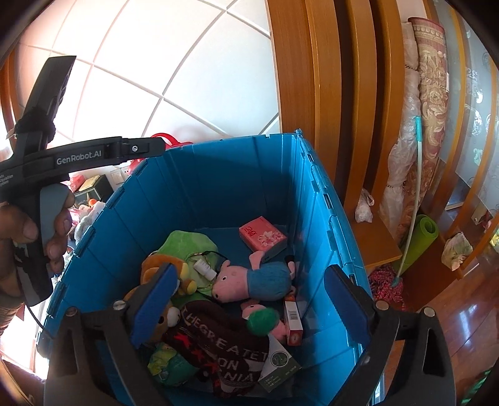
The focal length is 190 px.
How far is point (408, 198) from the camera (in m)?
0.74
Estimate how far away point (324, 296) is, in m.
0.21
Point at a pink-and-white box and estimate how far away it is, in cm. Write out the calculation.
Pixel: (260, 236)
Edges: (250, 248), (274, 226)
Span in the image = √((274 − 250)² + (248 − 226)²) = 33 px
Physical span ≈ 9.3 cm
Distance = focal length × physical span ÷ span in the image = 190 × 9.3 ÷ 33 = 53.5 cm
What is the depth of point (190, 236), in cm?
45.2
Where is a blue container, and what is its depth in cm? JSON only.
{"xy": [208, 188], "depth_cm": 55.4}
